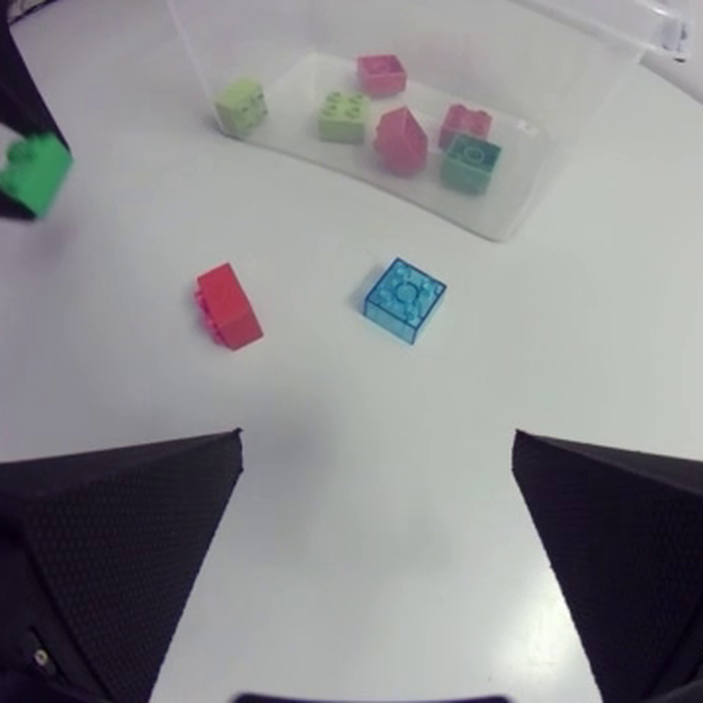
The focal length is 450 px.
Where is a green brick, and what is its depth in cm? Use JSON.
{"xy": [346, 108], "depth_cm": 22.1}
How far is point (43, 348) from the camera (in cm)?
21.8
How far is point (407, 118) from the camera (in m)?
0.208
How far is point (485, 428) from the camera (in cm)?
21.8
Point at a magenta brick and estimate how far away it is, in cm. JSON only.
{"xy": [397, 137], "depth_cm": 22.5}
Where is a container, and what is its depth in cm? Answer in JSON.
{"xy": [315, 67], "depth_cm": 20.1}
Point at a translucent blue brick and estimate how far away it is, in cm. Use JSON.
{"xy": [407, 293], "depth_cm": 22.6}
